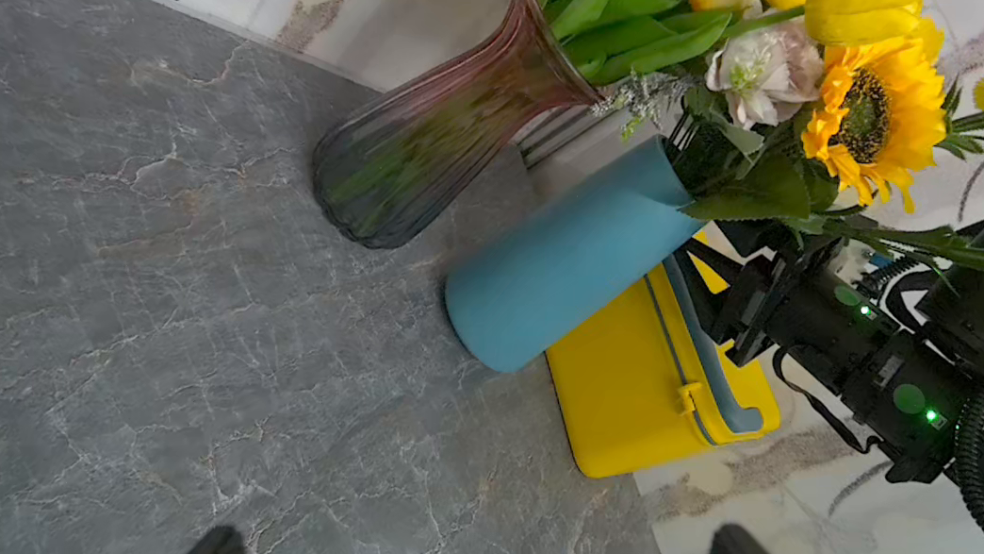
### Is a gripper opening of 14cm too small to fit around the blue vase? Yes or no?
No

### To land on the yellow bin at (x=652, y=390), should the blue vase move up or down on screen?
Down

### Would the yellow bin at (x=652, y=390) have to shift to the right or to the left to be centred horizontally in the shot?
Left

